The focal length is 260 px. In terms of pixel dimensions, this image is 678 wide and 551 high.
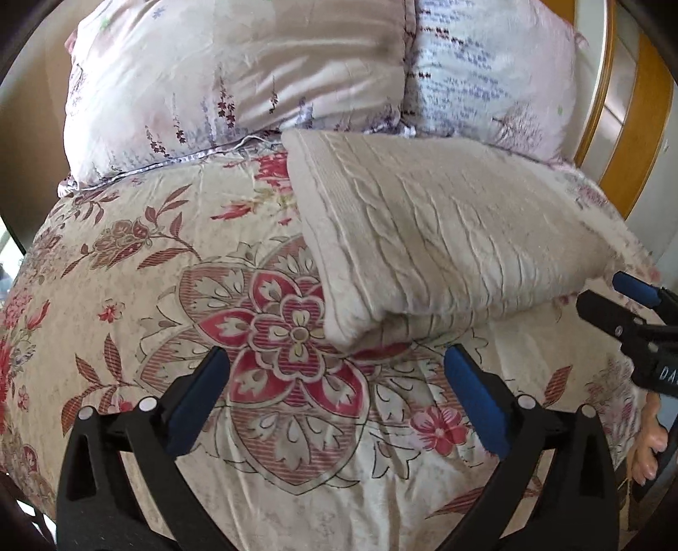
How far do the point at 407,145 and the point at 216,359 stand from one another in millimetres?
202

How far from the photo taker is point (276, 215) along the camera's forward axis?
8.16 inches

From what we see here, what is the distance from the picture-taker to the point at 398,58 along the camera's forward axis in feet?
0.88

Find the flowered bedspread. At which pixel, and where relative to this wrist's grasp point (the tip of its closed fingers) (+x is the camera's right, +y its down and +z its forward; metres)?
(148, 297), offset (-0.134, -0.021, 0.020)

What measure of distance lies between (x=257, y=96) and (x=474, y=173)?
0.802 feet

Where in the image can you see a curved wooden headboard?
[627, 140]

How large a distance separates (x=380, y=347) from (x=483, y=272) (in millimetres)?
69

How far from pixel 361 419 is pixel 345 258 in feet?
0.25

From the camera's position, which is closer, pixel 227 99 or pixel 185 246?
pixel 185 246

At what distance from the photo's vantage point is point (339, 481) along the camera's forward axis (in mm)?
93

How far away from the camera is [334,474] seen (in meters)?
0.10

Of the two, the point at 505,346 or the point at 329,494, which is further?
the point at 505,346

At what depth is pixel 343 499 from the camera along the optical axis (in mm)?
86

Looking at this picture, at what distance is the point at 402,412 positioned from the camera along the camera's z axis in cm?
11.4

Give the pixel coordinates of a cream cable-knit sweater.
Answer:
(441, 237)

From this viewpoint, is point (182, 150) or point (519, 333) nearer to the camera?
point (519, 333)

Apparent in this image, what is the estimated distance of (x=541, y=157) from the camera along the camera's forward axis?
14.48 inches

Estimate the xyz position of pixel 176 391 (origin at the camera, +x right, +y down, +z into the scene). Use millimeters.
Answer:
(-56, 40, 72)

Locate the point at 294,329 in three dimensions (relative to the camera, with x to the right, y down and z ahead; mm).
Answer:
(-24, 29, 142)

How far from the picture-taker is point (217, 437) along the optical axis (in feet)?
0.33
